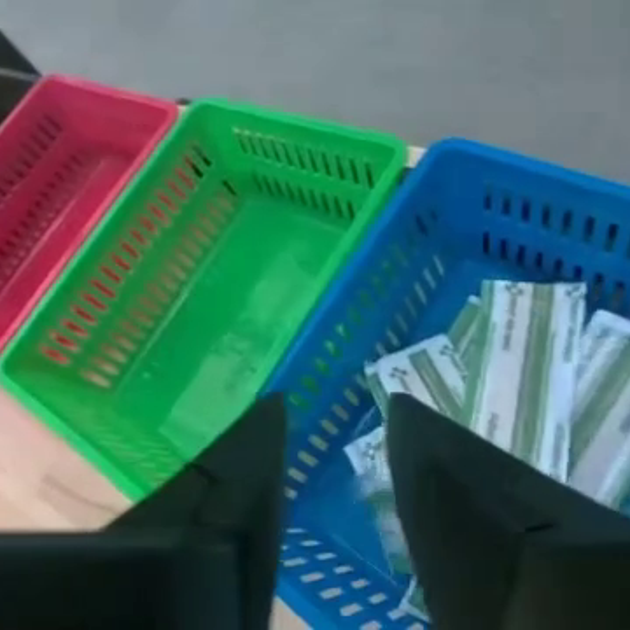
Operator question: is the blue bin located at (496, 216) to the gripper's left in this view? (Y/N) N
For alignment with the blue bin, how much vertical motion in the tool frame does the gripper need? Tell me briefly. The blue bin is 0.018m up.
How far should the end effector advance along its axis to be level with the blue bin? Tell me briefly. Something like 0.110m.
